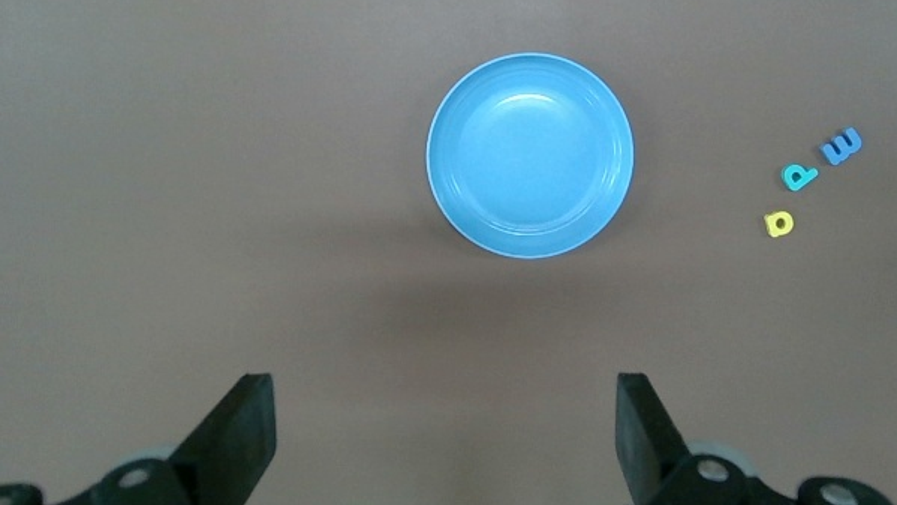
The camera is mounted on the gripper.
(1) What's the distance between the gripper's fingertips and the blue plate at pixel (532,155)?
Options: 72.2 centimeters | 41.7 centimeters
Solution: 41.7 centimeters
